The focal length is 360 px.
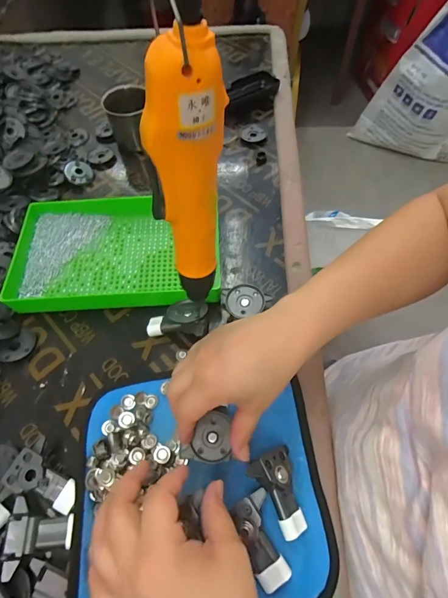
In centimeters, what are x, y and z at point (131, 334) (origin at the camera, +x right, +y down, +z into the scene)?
(-10.4, 3.9, 40.1)

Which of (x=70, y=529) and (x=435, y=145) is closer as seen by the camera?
(x=70, y=529)

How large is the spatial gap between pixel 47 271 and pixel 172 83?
337mm

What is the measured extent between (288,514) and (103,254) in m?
0.344

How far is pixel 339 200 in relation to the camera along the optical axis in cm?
195.7

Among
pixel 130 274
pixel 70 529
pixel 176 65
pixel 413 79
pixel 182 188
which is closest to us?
pixel 176 65

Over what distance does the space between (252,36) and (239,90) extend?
8.08 inches

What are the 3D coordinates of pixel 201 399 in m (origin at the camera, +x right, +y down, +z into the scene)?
(-0.017, 0.077, 0.273)

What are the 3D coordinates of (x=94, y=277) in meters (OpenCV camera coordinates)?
(-0.157, -0.026, 0.428)

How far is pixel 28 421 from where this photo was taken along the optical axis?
0.360 meters

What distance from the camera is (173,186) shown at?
0.695 feet

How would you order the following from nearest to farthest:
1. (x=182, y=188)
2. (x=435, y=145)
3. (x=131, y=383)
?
(x=182, y=188) → (x=131, y=383) → (x=435, y=145)

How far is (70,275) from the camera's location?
431 millimetres

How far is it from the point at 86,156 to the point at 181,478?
488 mm

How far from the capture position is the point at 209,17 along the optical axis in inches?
42.88

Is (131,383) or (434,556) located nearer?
(434,556)

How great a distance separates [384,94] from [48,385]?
2000 millimetres

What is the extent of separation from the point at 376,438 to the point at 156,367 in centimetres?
22.1

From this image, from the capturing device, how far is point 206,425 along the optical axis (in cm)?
32.3

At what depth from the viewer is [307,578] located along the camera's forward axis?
0.922 ft

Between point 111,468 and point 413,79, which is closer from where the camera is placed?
point 111,468

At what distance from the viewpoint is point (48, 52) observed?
71.7 centimetres

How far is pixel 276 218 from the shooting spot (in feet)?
1.586
